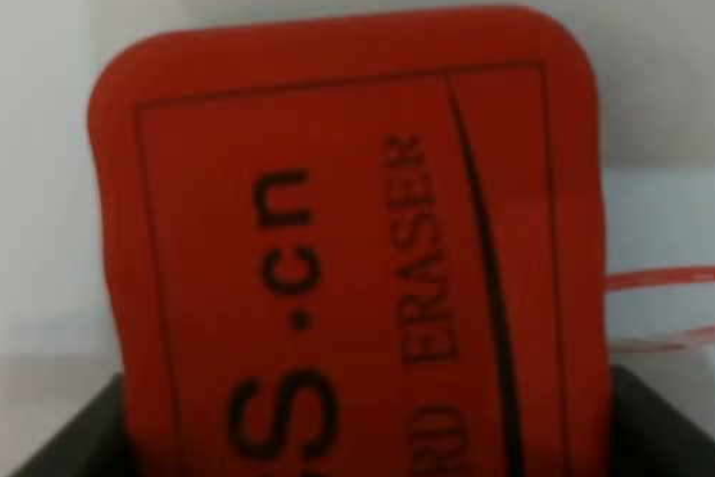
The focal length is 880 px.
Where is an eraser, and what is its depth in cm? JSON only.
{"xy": [344, 279], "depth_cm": 9.5}
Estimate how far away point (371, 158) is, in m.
0.094
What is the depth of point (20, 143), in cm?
11.5
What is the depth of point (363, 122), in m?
0.093
